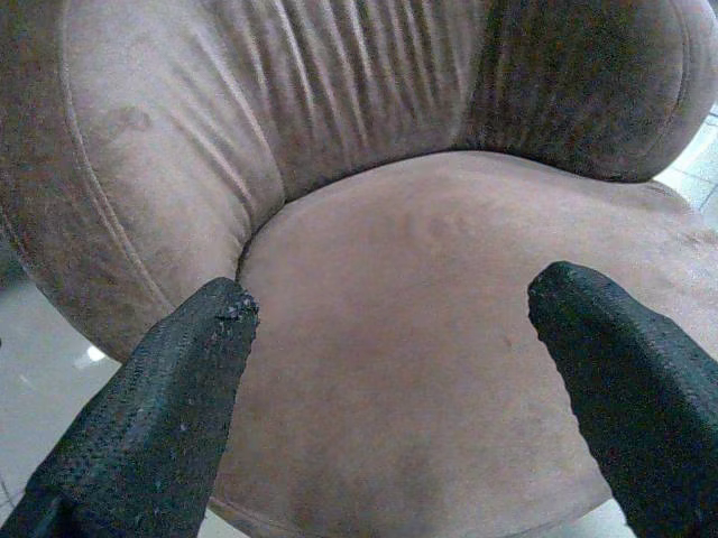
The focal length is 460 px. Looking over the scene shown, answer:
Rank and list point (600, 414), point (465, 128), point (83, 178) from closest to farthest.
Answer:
point (600, 414) → point (83, 178) → point (465, 128)

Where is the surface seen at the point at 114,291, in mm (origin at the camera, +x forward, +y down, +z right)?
(411, 20, -219)

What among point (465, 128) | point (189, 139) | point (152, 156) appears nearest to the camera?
point (152, 156)

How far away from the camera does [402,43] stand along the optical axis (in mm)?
665

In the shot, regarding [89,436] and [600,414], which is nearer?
[89,436]

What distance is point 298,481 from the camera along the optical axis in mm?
429

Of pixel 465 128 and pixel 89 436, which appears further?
pixel 465 128

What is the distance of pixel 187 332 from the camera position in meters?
0.078

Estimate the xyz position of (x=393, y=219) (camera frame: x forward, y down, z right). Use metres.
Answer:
(0.634, -0.070, 0.045)

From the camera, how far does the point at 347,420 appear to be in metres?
0.445

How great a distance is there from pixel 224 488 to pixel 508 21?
0.706 metres

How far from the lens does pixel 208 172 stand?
52.5cm

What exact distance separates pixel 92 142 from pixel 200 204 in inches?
4.88

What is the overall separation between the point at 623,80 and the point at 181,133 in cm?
58.1

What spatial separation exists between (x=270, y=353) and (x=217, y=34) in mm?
381

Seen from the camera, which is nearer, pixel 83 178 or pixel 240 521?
pixel 83 178

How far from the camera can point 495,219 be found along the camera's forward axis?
0.621 m

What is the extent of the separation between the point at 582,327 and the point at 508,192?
628 mm

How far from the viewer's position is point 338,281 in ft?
1.832

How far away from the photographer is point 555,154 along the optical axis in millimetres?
739

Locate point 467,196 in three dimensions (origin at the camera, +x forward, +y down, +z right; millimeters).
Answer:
(664, -106, 155)

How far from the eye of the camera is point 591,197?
67.5cm

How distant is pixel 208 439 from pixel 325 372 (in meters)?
0.410
